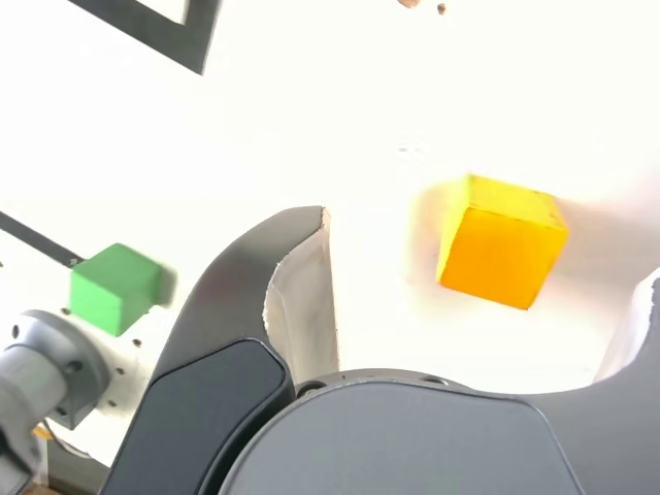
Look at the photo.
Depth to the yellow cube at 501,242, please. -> 15.7 cm
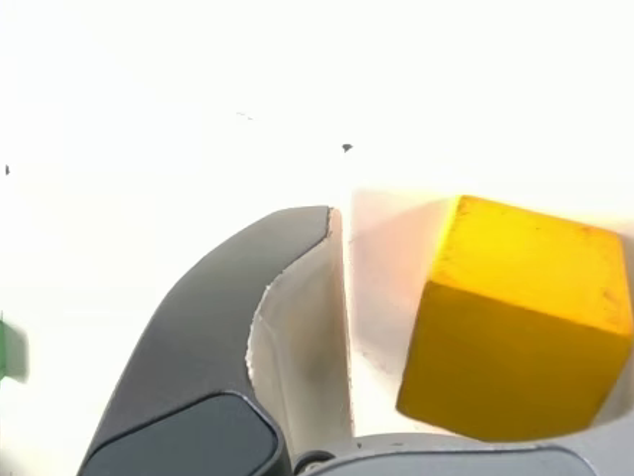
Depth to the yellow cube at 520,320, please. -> 10.3 cm
